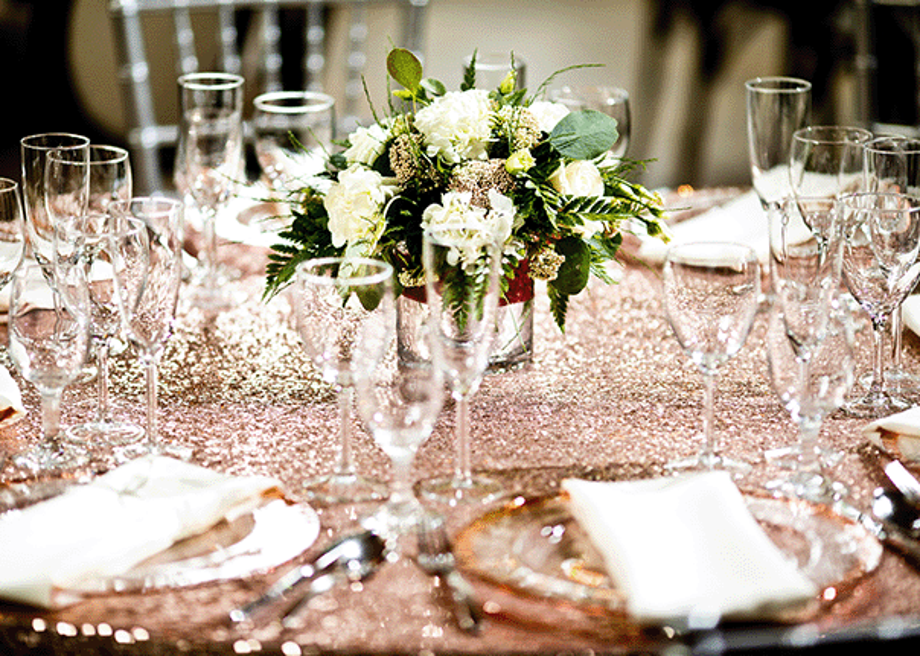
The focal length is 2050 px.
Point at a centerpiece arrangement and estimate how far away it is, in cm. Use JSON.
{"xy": [472, 186], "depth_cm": 180.3}
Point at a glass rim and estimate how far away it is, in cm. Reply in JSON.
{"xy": [354, 280], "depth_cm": 159.3}
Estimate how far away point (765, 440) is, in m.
1.77
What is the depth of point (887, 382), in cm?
190.5
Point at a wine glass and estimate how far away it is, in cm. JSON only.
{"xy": [460, 340], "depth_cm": 162.9}
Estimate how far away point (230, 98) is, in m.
2.31
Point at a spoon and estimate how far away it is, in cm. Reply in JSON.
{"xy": [320, 576], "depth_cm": 151.5}
